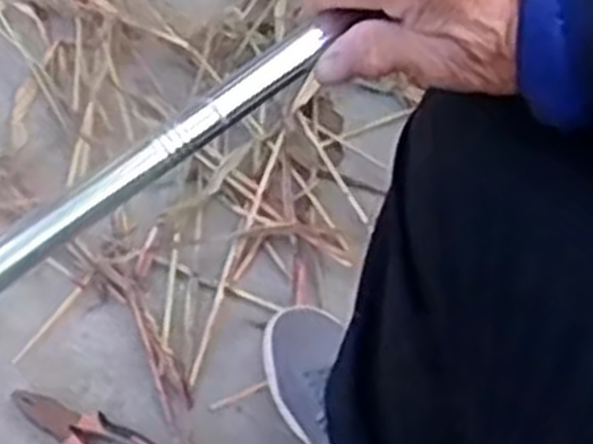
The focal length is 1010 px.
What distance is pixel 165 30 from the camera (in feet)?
3.62

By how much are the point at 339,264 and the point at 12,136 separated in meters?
0.38

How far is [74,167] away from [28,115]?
90mm

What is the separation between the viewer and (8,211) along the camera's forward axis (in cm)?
102.6

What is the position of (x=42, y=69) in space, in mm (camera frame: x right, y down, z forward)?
(-281, -170, 1099)

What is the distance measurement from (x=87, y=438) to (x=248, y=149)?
0.34m

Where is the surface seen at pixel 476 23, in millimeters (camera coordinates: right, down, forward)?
(77, -85, 440)

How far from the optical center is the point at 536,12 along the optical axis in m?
0.45

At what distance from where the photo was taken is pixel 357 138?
104.9cm

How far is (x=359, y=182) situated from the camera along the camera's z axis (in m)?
1.06

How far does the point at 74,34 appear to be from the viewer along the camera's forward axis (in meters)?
1.12

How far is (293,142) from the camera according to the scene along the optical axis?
105.3 cm

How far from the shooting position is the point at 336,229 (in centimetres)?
103.5

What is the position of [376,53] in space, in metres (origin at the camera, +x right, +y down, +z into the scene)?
(0.035, -0.075, 0.450)

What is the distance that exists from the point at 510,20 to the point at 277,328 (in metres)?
0.58

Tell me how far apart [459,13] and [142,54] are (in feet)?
2.37

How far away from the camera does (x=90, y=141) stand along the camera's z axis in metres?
1.05

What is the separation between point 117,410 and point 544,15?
24.31 inches
